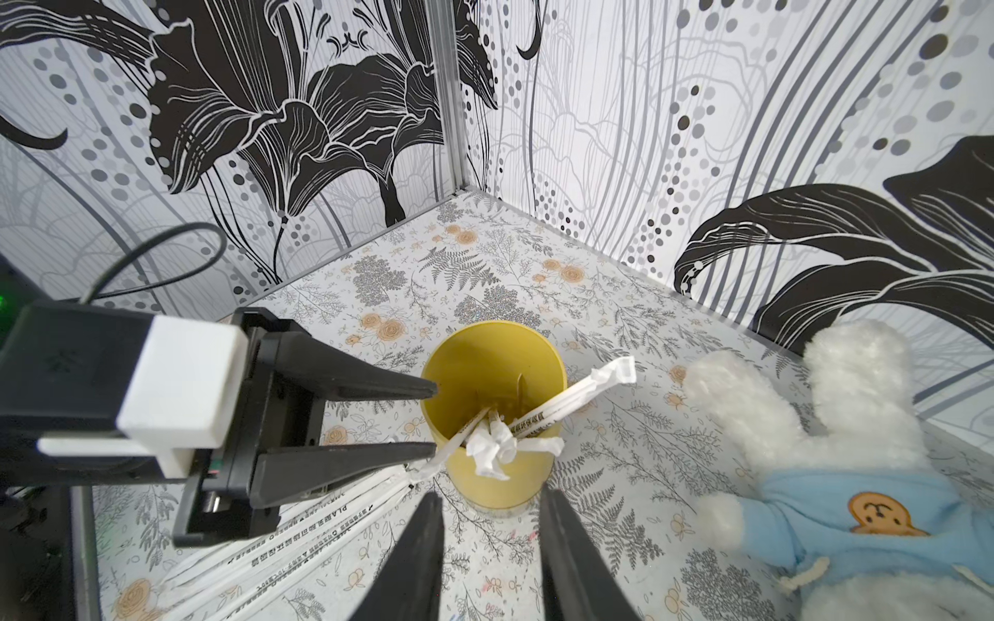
Prompt: Between the mustard-yellow cup and the white teddy bear, which lies closer to the gripper fingers?
Response: mustard-yellow cup

